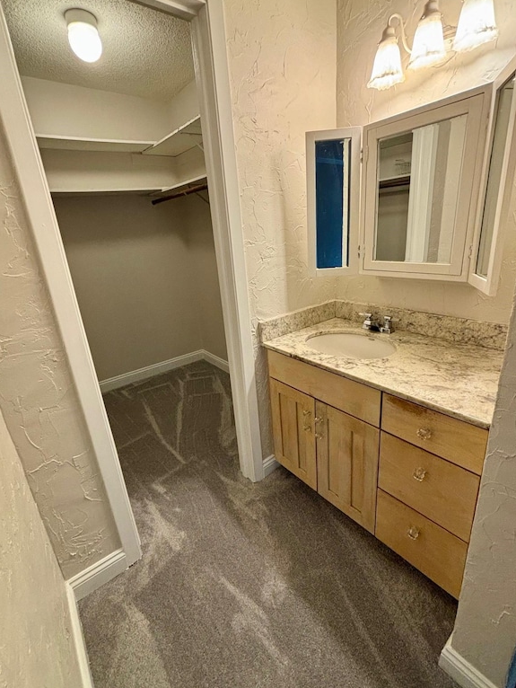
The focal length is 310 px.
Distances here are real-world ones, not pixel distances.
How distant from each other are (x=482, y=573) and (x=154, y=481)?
1.55m

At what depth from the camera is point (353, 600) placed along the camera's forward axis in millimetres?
1198

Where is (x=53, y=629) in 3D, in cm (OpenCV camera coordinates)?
(-51, 71, 81)

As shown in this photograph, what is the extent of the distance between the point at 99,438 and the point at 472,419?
124cm

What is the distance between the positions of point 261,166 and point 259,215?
0.66ft

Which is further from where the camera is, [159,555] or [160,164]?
[160,164]

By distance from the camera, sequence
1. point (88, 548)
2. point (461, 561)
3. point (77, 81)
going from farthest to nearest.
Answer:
point (77, 81), point (88, 548), point (461, 561)

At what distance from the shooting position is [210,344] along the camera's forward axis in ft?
10.7

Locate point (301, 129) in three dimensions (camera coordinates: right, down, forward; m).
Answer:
(0.20, -1.00, 1.43)

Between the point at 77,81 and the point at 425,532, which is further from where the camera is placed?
the point at 77,81

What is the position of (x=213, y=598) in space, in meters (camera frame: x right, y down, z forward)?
(-0.17, 0.97, 1.24)

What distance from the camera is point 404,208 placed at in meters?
1.37

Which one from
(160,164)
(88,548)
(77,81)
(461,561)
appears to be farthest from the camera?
(160,164)

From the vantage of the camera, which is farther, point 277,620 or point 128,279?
point 128,279

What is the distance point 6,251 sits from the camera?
35.3 inches

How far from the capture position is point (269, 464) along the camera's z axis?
181cm

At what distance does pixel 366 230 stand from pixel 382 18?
0.85 meters

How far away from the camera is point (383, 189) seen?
1.38m

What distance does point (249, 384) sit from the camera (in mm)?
1575

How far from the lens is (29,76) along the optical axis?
71.8 inches

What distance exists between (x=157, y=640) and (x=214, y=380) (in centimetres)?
195

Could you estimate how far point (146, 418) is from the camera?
7.90 feet

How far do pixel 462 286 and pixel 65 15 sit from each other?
6.87 feet
